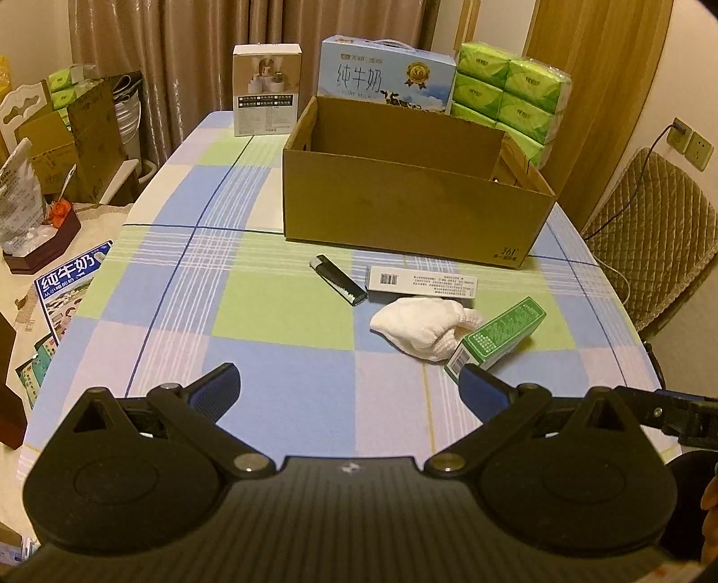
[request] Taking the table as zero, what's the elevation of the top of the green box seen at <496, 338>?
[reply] It reaches 0.057 meters.
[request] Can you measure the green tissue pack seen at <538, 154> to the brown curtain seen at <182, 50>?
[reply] Estimated: 1.540 meters.
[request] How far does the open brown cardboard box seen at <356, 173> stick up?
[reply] It's 0.128 meters tall.
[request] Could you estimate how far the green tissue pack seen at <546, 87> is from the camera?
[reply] That's 0.524 meters.
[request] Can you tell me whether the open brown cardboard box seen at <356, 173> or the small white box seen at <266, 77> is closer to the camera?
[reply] The open brown cardboard box, I think.
